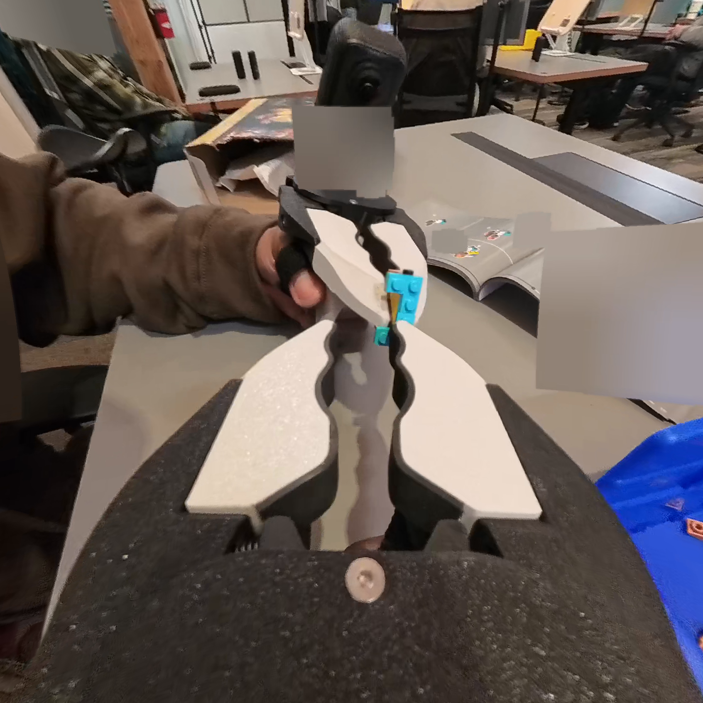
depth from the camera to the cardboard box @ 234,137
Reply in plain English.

Depth: 44.2 cm.

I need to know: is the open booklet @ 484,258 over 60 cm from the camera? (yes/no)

no

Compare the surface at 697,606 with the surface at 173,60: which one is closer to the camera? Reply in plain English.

That's the surface at 697,606.

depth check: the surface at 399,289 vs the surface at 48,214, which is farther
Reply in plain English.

The farther one is the surface at 48,214.

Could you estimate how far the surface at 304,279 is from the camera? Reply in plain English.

Its depth is about 18.7 cm.

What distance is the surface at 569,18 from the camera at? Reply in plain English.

The depth is 201.3 cm.

